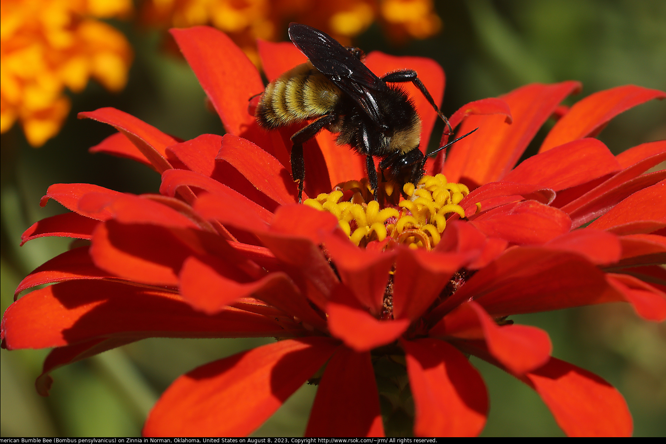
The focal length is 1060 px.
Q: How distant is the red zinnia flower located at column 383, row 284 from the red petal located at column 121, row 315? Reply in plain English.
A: 0.028 metres
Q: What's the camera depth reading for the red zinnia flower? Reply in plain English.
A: It's 0.107 metres away.
